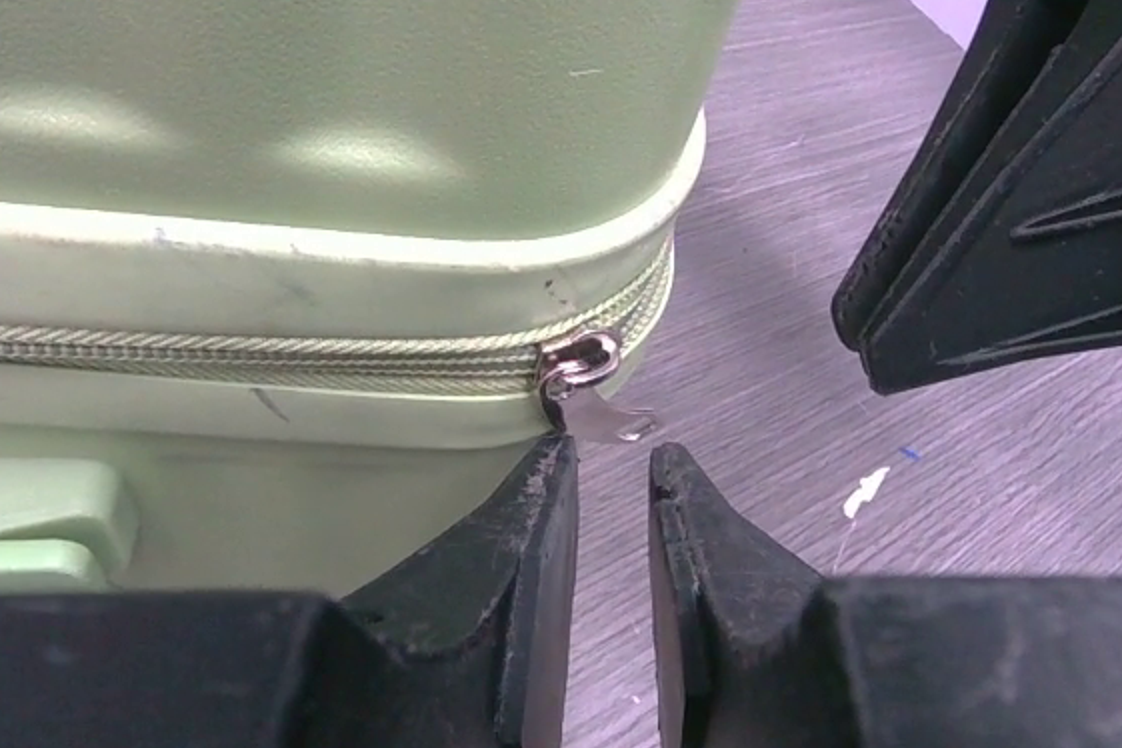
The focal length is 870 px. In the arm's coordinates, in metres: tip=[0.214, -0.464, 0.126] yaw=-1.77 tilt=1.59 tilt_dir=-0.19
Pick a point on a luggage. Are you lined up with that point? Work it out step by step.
Luggage: pixel (241, 139)
Going straight down, the gripper lands at: (611, 462)
Gap right in the picture ≈ -0.058 m
Gap up in the picture ≈ -0.007 m, ignoring height (the point only appears above the landing spot because of the viewpoint)
Picture right, in the arm's axes = (cos(yaw), sin(yaw)) = (cos(-1.77), sin(-1.77)) = (-0.198, -0.980)
Picture up, in the arm's axes = (-sin(yaw), cos(yaw)) = (0.980, -0.198)
Move = gap right × picture right + gap up × picture up = -0.058 × (-0.198, -0.980) + (-0.007) × (0.980, -0.198) = (0.005, 0.058) m
Target = tip + move = (0.214, -0.464) + (0.005, 0.058) = (0.219, -0.406) m
Length of the move = √(0.005² + 0.058²) = 0.058 m
Lined up (within 0.02 m)? 0.058 ≥ 0.02, so no
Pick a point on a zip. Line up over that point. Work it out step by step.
Zip: pixel (553, 363)
Going straight down, the gripper lands at: (611, 462)
Gap right in the picture ≈ -0.016 m
Gap up in the picture ≈ -0.001 m
Picture right, in the arm's axes = (cos(yaw), sin(yaw)) = (cos(-1.77), sin(-1.77)) = (-0.198, -0.980)
Picture up, in the arm's axes = (-sin(yaw), cos(yaw)) = (0.980, -0.198)
Move = gap right × picture right + gap up × picture up = -0.016 × (-0.198, -0.980) + (-0.001) × (0.980, -0.198) = (0.002, 0.016) m
Target = tip + move = (0.214, -0.464) + (0.002, 0.016) = (0.216, -0.448) m
Length of the move = √(0.002² + 0.016²) = 0.016 m
Lined up to begin with (within 0.02 m)? 0.016 < 0.02, so yes
